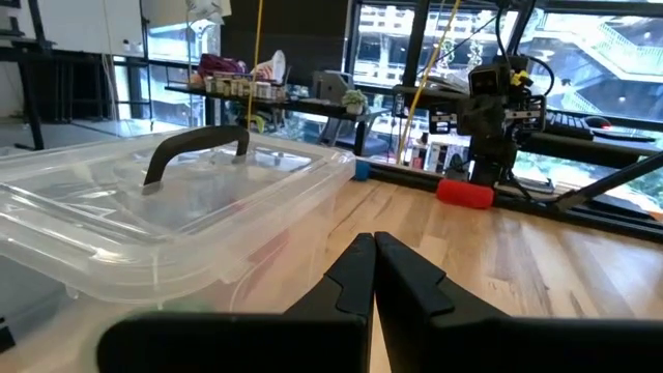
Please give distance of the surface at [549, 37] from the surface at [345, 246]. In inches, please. 137.2 inches
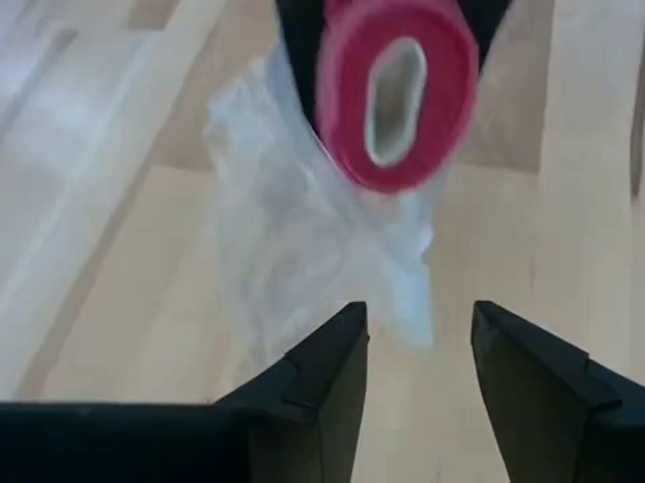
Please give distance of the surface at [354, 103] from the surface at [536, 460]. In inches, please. 3.1 inches
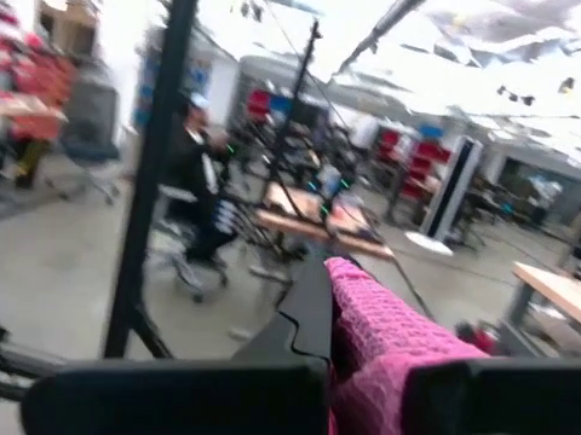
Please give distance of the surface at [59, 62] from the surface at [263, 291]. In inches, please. 126.5 inches
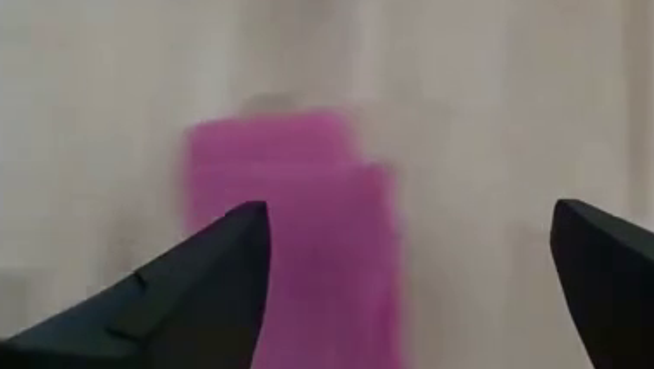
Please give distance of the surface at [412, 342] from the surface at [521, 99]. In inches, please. 3.3 inches
